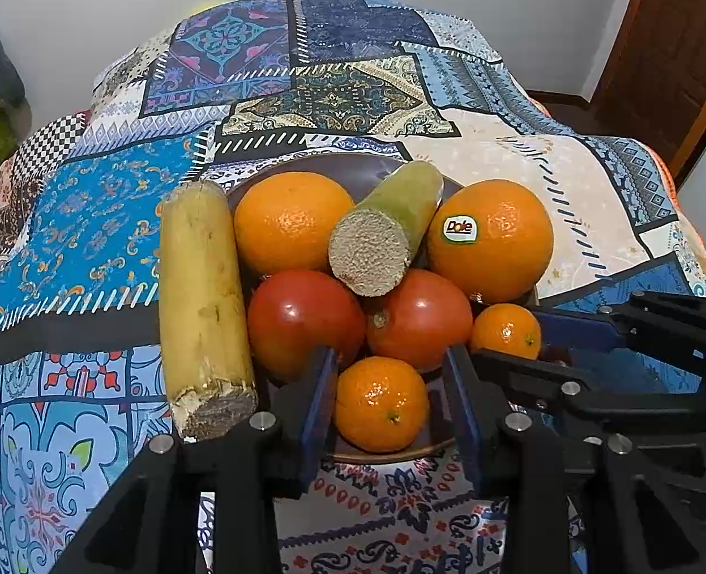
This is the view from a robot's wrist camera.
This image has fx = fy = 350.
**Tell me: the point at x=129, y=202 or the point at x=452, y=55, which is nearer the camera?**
the point at x=129, y=202

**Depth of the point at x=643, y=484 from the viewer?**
46 mm

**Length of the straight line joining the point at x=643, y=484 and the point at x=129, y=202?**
311 mm

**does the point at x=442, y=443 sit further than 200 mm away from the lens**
no

